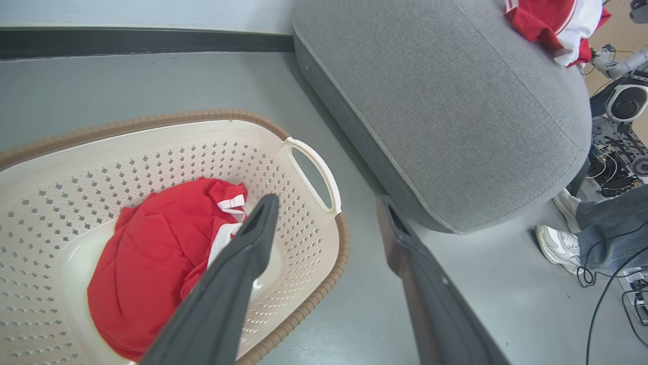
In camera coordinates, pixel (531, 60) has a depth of 318 millimeters.
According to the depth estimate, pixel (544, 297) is 674 millimeters from the camera.
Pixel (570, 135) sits 304 millimeters from the camera.
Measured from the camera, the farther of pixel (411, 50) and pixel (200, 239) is pixel (411, 50).
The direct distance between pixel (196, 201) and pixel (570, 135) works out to 499 millimeters.
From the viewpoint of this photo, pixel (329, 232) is 299 millimeters away.
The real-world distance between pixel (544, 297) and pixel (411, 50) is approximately 786 millimeters.
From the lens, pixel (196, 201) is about 321 millimeters away.
